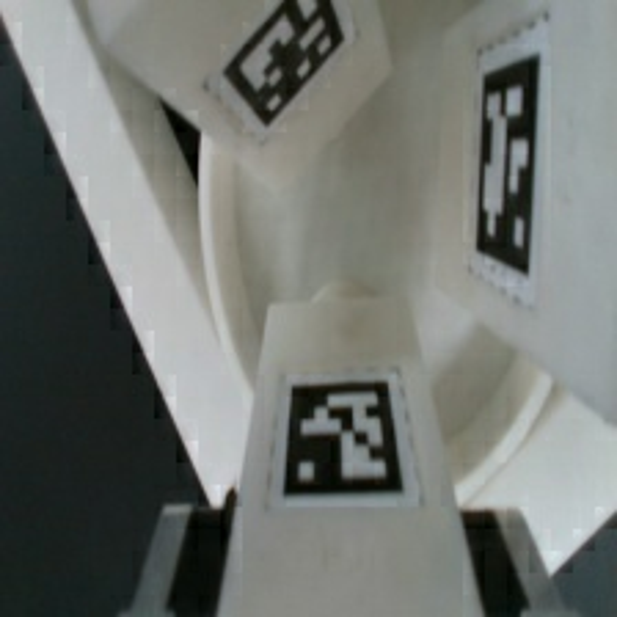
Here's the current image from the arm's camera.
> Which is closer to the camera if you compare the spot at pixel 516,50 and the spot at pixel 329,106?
It's the spot at pixel 516,50.
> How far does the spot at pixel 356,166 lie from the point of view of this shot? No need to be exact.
Maybe 13 centimeters.
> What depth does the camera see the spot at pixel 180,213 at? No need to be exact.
Somewhere near 13 centimeters.
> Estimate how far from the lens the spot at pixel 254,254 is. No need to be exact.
It's roughly 14 centimeters from the lens.
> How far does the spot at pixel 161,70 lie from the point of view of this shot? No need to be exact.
Close to 6 centimeters.
